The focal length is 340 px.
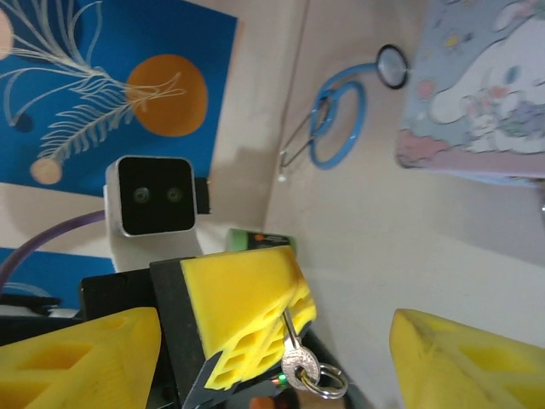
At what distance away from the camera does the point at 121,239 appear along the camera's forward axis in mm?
176

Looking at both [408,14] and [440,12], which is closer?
[440,12]

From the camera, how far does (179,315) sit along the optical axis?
12.3 cm

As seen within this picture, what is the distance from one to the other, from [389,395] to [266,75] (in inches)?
25.08

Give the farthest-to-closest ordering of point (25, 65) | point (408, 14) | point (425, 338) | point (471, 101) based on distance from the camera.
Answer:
point (25, 65), point (408, 14), point (471, 101), point (425, 338)

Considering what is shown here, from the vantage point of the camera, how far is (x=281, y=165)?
648 millimetres

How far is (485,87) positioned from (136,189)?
184 millimetres

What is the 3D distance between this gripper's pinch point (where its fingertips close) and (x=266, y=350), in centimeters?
4.3

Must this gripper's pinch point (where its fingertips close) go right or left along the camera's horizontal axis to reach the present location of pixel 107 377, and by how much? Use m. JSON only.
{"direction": "left", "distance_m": 0.034}

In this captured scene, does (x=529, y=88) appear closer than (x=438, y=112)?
Yes

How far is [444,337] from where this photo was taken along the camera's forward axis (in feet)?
0.239

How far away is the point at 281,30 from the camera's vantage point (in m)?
0.723

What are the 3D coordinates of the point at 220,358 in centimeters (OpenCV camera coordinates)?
(-1.7, 5.2, 11.2)

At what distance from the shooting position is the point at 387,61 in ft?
1.137

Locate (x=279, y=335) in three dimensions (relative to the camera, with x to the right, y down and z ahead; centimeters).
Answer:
(0.3, 4.9, 12.6)

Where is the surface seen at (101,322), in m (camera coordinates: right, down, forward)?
(-0.041, 0.028, 0.080)

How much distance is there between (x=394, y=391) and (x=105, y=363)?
0.295 m

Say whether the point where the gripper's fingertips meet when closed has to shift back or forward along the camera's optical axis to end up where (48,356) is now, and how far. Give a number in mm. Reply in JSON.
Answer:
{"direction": "back", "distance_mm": 23}

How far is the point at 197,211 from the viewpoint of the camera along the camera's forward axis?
0.198m

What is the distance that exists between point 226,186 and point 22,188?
1.281 feet

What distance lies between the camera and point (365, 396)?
12.79 inches

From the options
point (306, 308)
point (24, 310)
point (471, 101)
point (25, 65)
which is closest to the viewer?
point (306, 308)

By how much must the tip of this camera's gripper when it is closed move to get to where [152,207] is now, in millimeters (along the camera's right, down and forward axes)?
(-64, -32, 82)

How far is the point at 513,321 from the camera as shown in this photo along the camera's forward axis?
0.205 metres

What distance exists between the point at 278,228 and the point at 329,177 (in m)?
0.198

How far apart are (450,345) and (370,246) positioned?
0.967 feet

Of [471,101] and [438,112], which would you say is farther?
[438,112]
